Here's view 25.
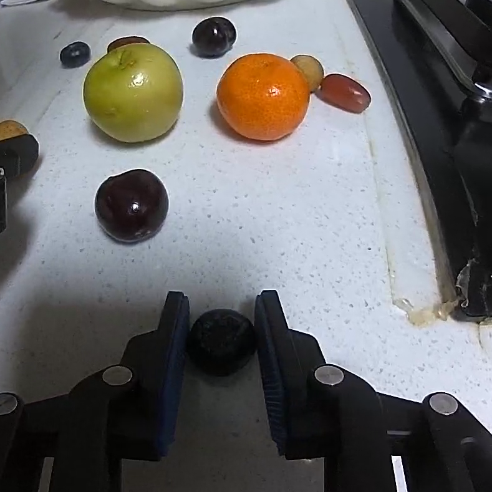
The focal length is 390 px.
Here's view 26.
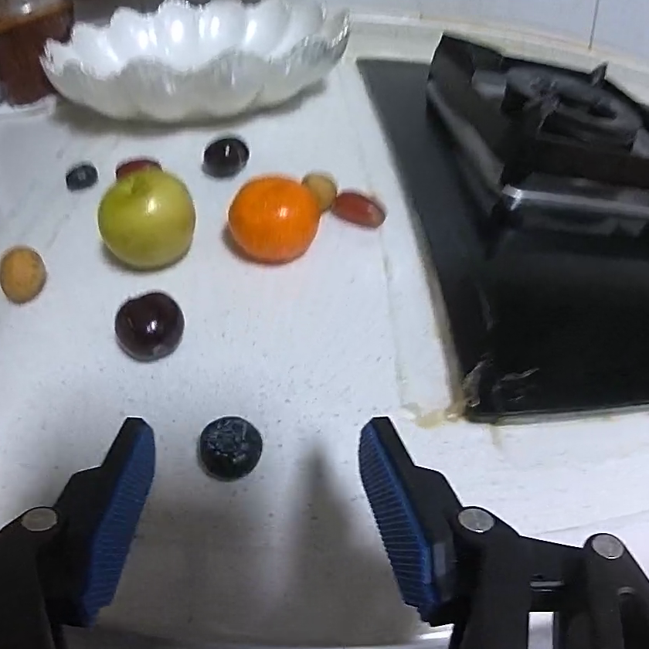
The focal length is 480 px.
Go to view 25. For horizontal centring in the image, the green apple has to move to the right.
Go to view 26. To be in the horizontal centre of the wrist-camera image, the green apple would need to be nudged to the right.
